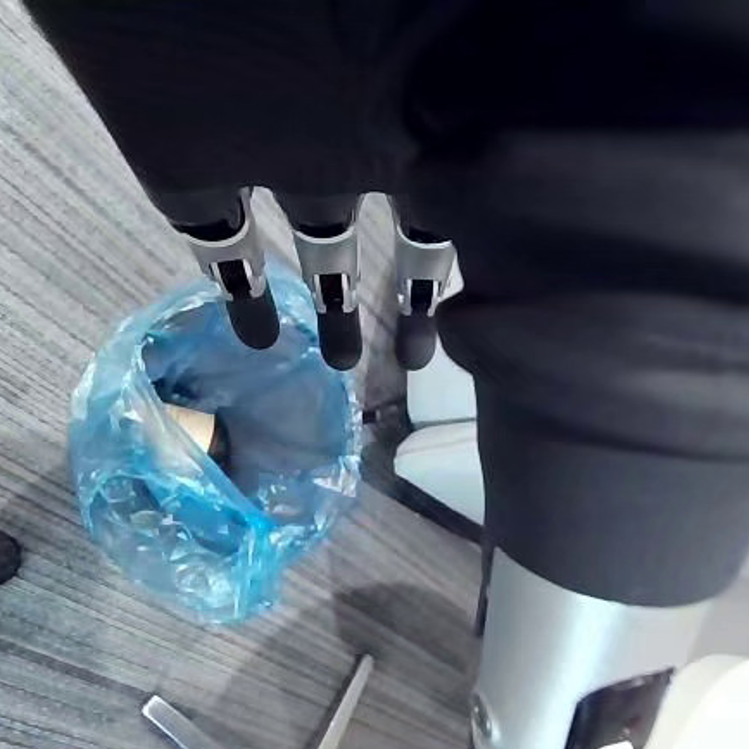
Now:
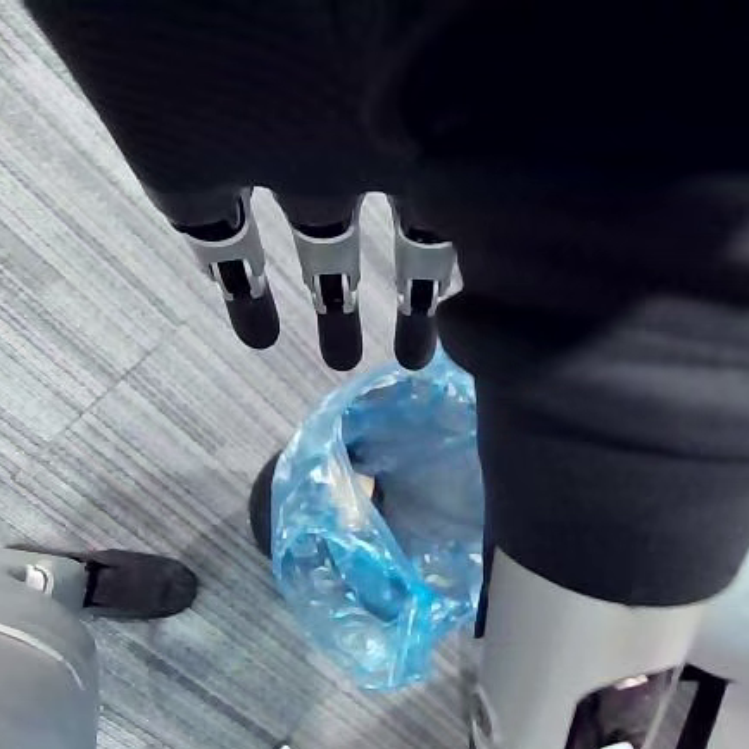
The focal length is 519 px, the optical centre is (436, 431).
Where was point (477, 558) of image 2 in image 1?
[326, 483]
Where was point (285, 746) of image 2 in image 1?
[155, 696]
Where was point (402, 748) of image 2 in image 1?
[282, 674]
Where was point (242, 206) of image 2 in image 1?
on the gripper
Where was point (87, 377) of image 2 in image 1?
out of view
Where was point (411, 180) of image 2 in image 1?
on the gripper
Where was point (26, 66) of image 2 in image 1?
out of view
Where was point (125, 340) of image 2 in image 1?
out of view
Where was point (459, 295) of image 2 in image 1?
on the gripper
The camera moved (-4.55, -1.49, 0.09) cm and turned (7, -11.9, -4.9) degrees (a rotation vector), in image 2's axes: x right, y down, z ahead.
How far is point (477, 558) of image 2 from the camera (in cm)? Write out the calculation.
Same point in image 1: (326, 483)
Lens distortion: small
Without the rotation = (326, 483) rotated by (-7, 11.9, 4.9) degrees = (428, 541)
Shift in x = 428 - 477 = -49 px
Pixels from centre = 428 - 436 = -8 px
Depth = (focal length * move right - pixels from centre * move ahead) / shift = (519 * (-4.55) - (-8) * 0.09) / (-49) = (-2361.45 - (-0.72)) / (-49) = -2360.73 / (-49) = 48.2 cm
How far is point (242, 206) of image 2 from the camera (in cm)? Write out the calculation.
Same point in image 1: it moves with the camera, so can't triangulate
Estimated depth ≈ 11.3 cm
